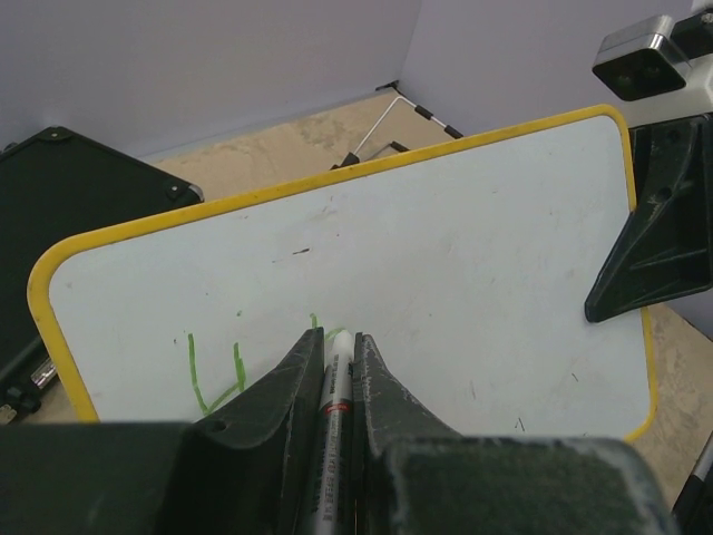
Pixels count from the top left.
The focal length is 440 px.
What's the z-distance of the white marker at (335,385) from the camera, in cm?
12.0 centimeters or so.
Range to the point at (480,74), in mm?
The depth is 742 millimeters.
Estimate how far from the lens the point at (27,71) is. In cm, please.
It's 44.8 centimeters away.
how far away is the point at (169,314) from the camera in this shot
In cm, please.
Close to 15.6 centimeters.
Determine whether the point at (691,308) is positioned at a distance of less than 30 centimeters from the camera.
No
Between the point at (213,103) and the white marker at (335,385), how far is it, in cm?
It's about 60.9 centimeters.
